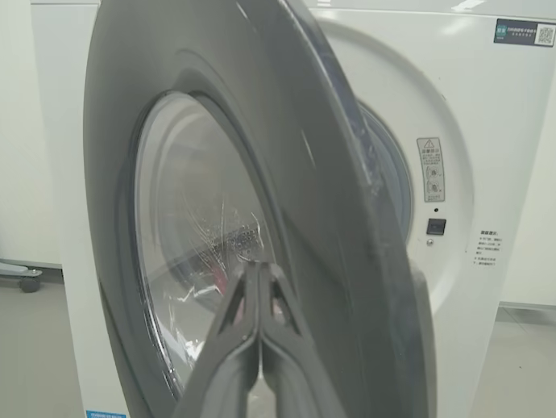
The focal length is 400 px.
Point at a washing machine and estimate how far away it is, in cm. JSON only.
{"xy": [371, 55], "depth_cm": 40.6}
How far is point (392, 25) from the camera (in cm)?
38.5
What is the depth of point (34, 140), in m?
0.95
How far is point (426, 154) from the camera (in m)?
0.44
